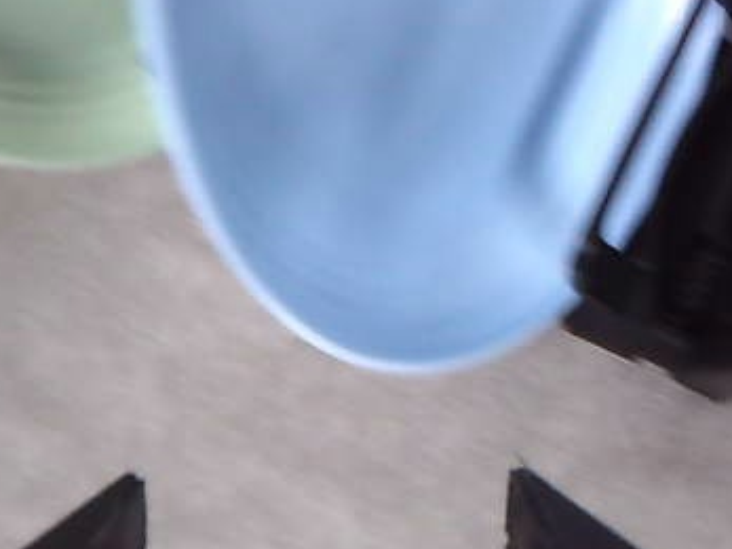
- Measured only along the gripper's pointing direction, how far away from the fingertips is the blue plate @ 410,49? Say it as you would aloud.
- One hundred fifty millimetres
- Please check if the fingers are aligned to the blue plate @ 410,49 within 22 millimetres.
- No
